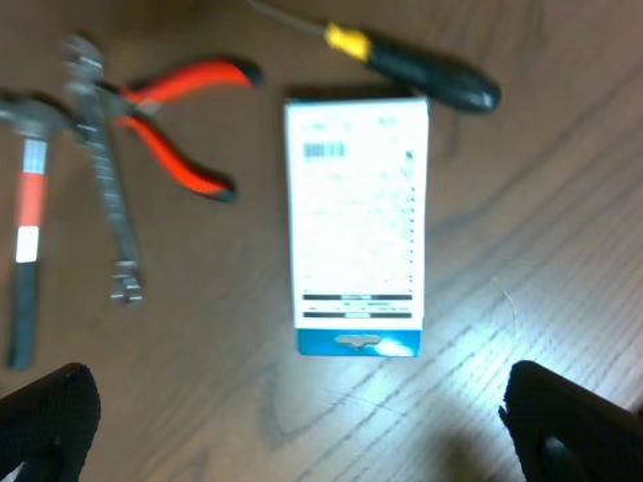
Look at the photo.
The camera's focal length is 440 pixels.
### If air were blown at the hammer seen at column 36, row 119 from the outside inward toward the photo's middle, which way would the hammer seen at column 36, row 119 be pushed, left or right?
right

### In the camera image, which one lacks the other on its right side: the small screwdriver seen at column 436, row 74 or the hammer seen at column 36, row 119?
the small screwdriver

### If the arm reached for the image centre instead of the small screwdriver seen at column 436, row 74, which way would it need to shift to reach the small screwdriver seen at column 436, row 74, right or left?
right

